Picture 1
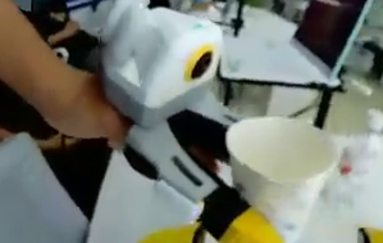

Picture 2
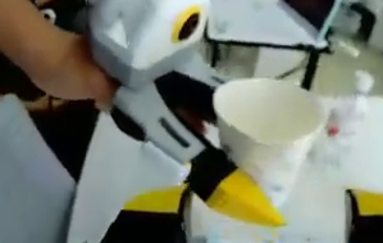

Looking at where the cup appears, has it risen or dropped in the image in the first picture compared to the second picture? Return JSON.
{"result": "dropped"}
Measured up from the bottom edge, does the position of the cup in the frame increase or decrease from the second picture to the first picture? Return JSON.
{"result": "decrease"}
